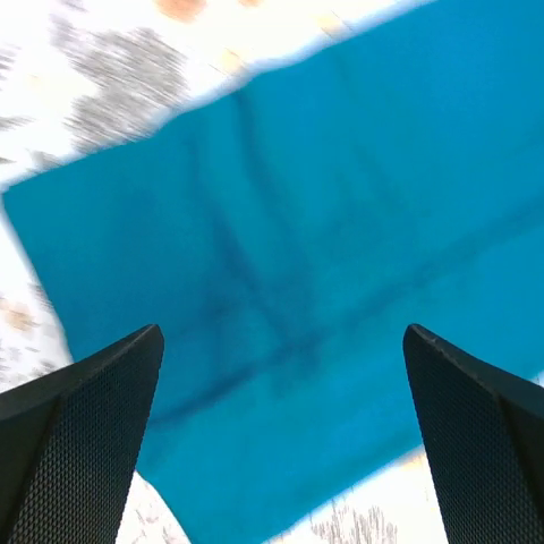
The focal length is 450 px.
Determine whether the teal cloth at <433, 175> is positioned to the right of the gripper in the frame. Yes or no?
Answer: yes
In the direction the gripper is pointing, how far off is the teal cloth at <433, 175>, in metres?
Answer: 0.130 metres forward.
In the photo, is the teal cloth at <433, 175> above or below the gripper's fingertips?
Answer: Above.
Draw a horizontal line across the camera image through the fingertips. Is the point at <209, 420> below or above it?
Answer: Below.
